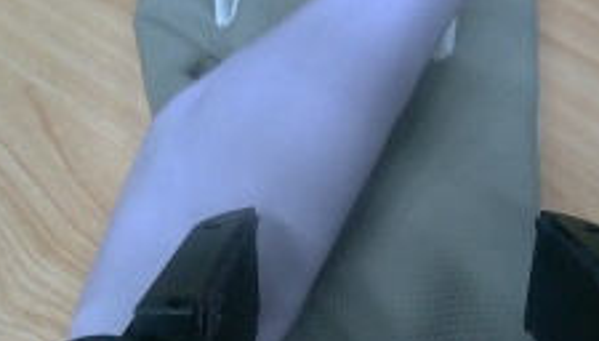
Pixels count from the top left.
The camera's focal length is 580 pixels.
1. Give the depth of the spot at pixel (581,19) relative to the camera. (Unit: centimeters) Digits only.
18.3
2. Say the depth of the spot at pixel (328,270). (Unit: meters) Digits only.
0.104
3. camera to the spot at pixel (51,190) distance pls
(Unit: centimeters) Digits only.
16.7
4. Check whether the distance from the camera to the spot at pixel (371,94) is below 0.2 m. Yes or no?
Yes.
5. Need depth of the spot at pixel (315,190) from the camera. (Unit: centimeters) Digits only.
9.6
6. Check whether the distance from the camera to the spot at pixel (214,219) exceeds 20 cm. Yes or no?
No.
